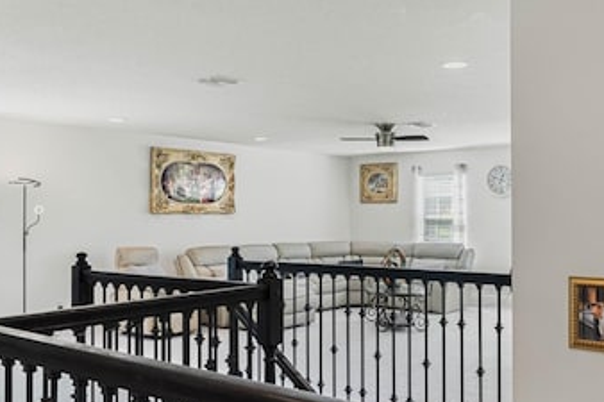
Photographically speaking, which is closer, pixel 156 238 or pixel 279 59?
pixel 279 59

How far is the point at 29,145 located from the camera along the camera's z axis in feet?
24.4

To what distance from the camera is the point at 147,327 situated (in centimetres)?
767

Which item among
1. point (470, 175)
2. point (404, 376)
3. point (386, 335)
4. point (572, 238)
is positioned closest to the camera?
point (572, 238)

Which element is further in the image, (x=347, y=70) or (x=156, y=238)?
(x=156, y=238)

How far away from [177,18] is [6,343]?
2366 mm

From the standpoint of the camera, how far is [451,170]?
10.6 metres

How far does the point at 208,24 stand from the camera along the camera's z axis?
3.67 m

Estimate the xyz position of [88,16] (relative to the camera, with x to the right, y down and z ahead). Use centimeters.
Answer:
(-113, -97, 354)

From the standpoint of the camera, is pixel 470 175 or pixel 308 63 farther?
pixel 470 175

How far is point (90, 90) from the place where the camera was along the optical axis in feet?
18.2

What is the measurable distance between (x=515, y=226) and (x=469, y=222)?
24.4 ft

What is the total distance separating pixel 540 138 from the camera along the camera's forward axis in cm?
300

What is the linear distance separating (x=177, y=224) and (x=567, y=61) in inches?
267

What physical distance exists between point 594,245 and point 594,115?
1.85ft

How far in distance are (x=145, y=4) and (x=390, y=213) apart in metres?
8.40

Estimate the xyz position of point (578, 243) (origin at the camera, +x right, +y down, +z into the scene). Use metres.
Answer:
(1.21, 0.19, 2.86)

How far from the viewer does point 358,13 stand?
346 centimetres

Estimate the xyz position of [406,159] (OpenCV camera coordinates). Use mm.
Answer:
(1763, -690, 11064)

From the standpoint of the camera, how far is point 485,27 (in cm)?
370

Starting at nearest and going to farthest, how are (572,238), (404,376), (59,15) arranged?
(572,238) < (59,15) < (404,376)

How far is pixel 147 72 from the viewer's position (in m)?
4.89

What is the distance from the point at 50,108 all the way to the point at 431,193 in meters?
6.38
